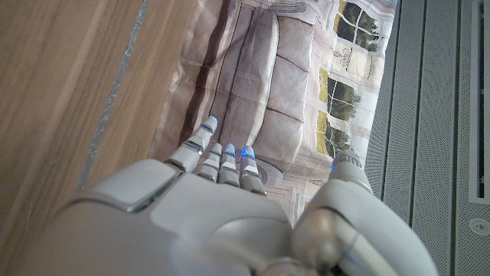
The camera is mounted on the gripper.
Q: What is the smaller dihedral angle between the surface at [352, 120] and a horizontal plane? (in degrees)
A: 79
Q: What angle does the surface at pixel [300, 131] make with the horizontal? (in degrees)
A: 81
